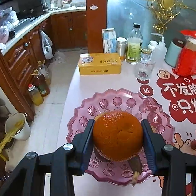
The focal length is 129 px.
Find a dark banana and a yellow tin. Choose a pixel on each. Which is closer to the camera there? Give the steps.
Dark banana: at (137, 168), depth ≈ 23.7 cm
Yellow tin: at (99, 64), depth ≈ 52.7 cm
Compare the depths: 23.7 < 52.7
Closer to the camera: dark banana
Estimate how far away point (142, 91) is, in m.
0.496
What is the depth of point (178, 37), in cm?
63.8
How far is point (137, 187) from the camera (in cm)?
26.0
